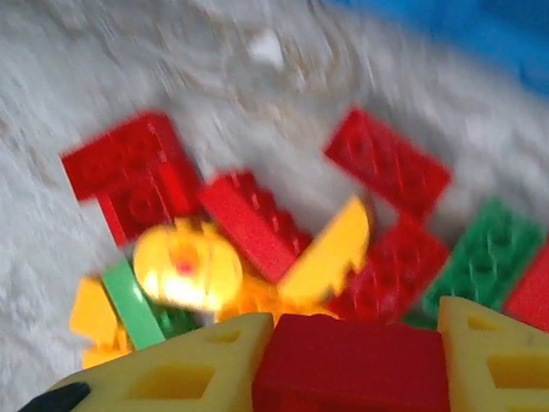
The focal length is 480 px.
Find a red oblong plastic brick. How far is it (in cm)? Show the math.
Position in the image: (363, 147)
Edge pixels: (338, 130), (437, 198)
Size in pixels = √((437 − 338)² + (198 − 130)²) = 120 px
Actual size ≈ 6.1 cm
Distance from the camera = focal length × actual size ÷ size in pixels = 480 × 6.1 ÷ 120 = 24.4 cm
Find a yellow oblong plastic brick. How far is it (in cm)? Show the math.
Position in the image: (337, 250)
Edge pixels: (295, 300), (368, 219)
Size in pixels = √((368 − 295)² + (300 − 219)²) = 109 px
Actual size ≈ 5.6 cm
Distance from the camera = focal length × actual size ÷ size in pixels = 480 × 5.6 ÷ 109 = 24.7 cm
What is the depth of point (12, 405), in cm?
30.9
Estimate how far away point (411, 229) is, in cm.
24.0
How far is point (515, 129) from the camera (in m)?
0.251
